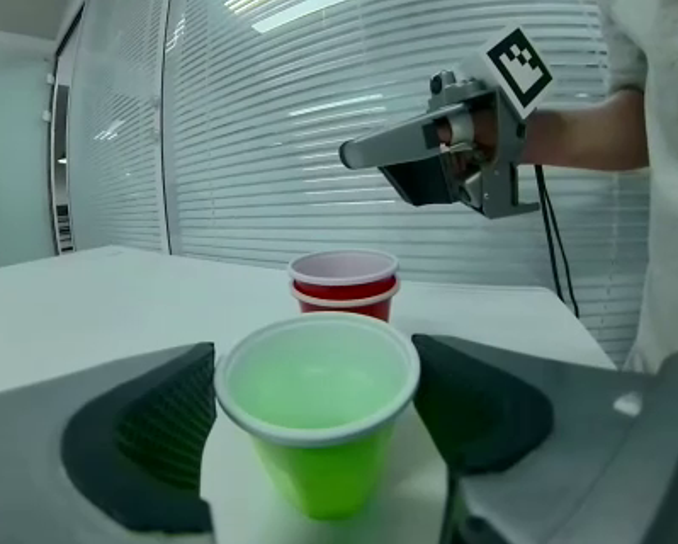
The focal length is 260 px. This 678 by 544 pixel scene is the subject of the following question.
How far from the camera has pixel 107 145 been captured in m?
0.649

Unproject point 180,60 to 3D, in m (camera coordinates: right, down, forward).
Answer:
(-0.409, -0.537, 0.442)

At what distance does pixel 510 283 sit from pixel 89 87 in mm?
1645

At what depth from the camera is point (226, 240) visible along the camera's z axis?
54.1cm

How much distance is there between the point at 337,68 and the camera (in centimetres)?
35.3

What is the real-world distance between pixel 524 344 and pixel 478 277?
0.157 m

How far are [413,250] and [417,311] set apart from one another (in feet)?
0.377

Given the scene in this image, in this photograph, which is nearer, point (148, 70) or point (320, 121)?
point (320, 121)

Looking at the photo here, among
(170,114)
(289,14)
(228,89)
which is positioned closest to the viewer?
(289,14)

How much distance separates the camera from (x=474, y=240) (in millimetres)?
372

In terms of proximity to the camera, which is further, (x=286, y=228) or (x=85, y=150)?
(x=85, y=150)

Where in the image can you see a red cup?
(342, 281)

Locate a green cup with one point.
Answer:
(320, 412)

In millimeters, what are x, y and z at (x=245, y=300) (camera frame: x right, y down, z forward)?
(-145, 47, 388)

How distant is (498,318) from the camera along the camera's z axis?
29.9 centimetres

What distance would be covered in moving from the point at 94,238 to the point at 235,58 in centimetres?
104.6

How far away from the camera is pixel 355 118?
374mm

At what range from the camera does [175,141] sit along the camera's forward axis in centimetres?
51.9

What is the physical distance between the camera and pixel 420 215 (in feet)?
1.276
